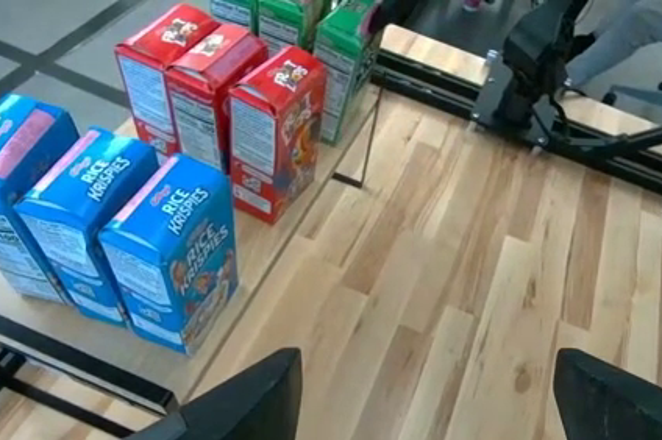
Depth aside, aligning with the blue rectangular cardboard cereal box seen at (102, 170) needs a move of 17.3 cm to the left and 1.9 cm up.
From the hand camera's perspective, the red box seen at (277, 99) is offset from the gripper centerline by 5.7 cm up.
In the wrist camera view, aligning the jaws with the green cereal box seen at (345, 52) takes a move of 4.8 cm to the left and 9.5 cm up.
